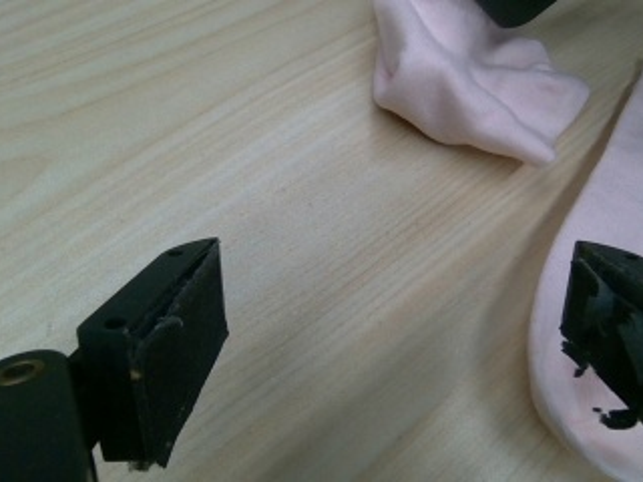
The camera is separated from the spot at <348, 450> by 11.5 centimeters.
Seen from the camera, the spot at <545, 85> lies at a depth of 15.3 centimeters.
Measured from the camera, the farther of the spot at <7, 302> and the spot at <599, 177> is the spot at <599, 177>.
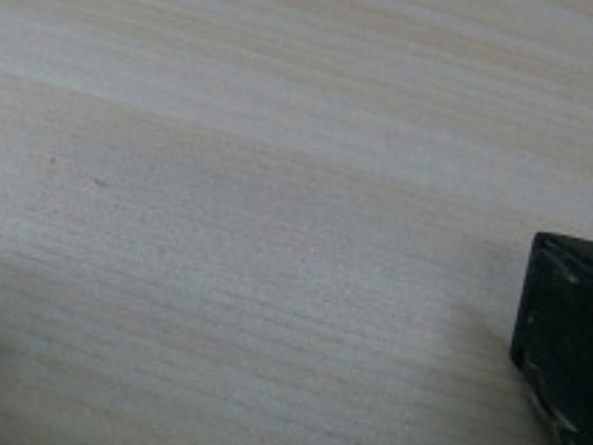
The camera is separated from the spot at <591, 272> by 8.2 centimeters.
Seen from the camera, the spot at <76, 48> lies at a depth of 12.5 centimeters.
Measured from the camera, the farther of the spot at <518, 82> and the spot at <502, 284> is the spot at <518, 82>.
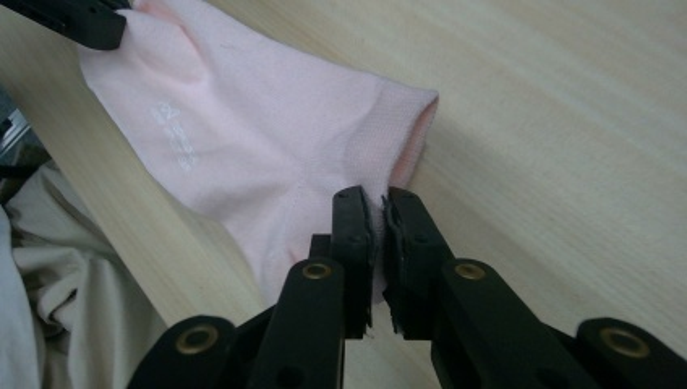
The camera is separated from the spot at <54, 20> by 14.7 centimeters.
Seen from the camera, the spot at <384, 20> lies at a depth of 17.0 centimeters.
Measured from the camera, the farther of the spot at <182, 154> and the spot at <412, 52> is the spot at <412, 52>.
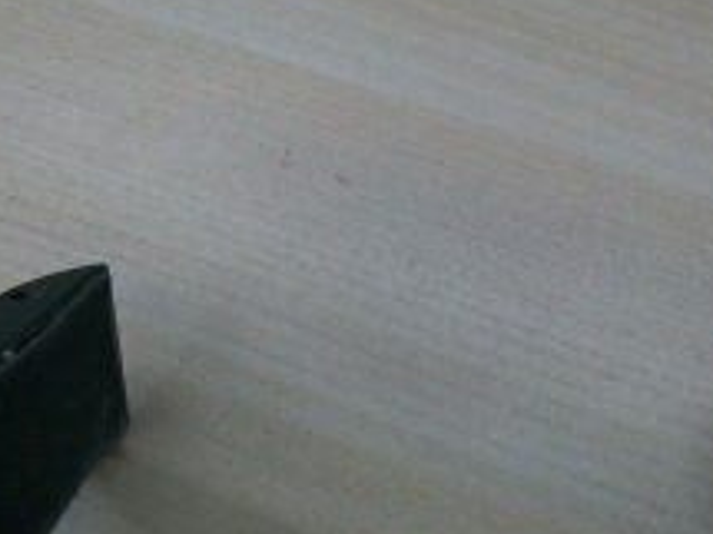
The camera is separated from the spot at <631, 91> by 12.3 centimeters.
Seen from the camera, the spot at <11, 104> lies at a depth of 12.8 centimeters.
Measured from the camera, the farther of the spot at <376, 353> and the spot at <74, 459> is the spot at <376, 353>.
